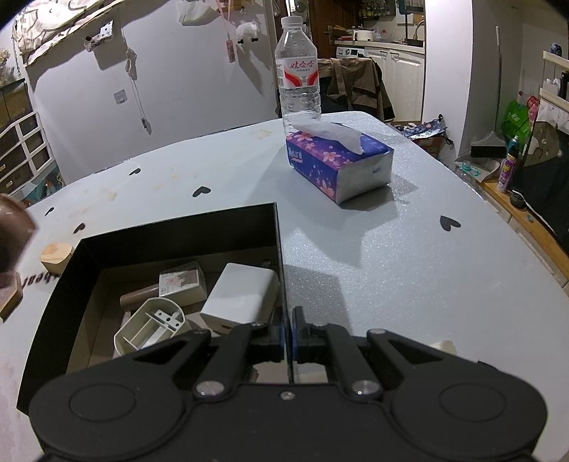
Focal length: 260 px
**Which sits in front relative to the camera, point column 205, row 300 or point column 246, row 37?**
Point column 205, row 300.

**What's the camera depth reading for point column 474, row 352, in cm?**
About 15.6 cm.

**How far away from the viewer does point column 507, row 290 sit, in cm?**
About 18.7 cm.

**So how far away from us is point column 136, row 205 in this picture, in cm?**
About 36.0 cm.

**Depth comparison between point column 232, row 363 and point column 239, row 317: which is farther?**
Point column 239, row 317.

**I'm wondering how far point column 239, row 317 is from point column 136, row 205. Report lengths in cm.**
About 29.8 cm.

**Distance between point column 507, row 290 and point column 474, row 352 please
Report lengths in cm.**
About 8.2 cm.

